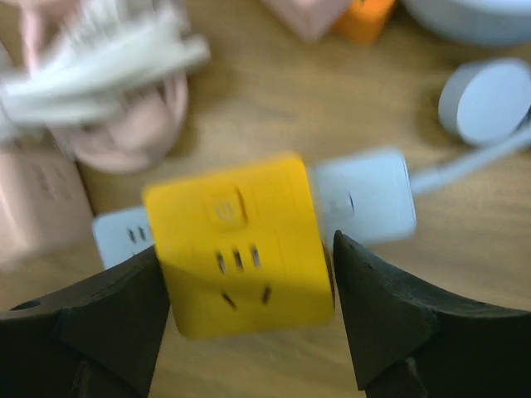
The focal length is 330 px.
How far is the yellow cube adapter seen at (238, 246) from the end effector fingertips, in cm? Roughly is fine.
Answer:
4
